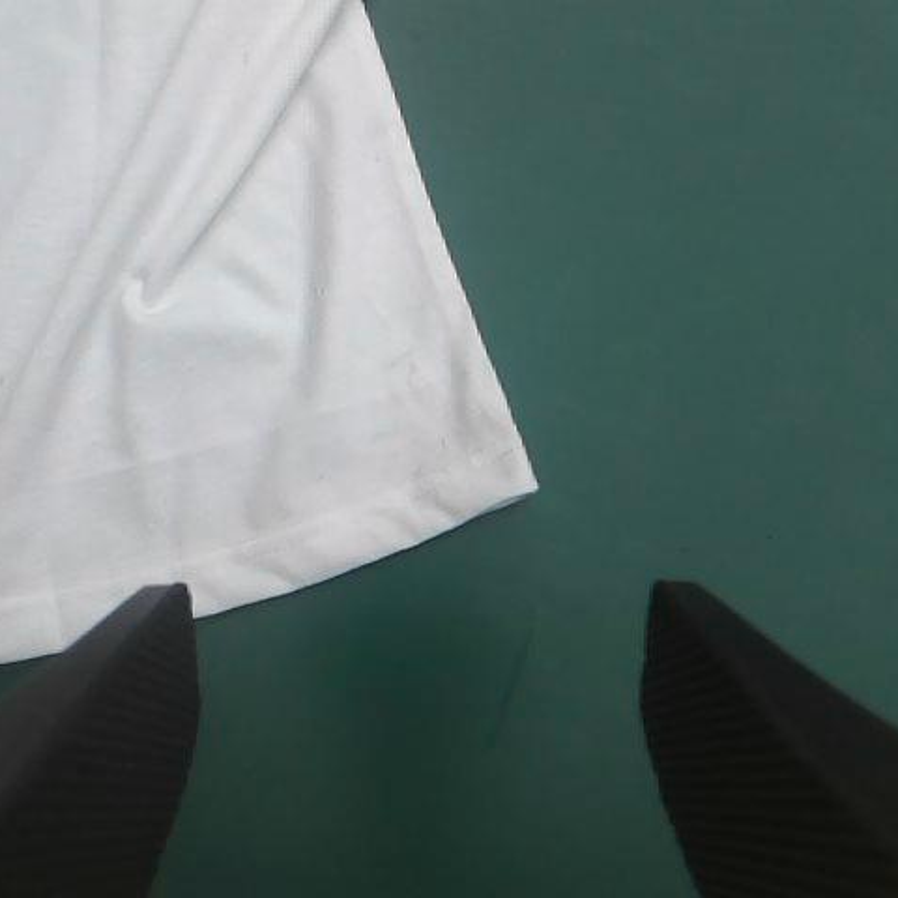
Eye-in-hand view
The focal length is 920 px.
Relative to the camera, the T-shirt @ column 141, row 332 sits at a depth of 32.7 cm.
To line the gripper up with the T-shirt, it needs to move 9.5 cm to the left.
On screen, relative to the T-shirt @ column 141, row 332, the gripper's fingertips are lower.
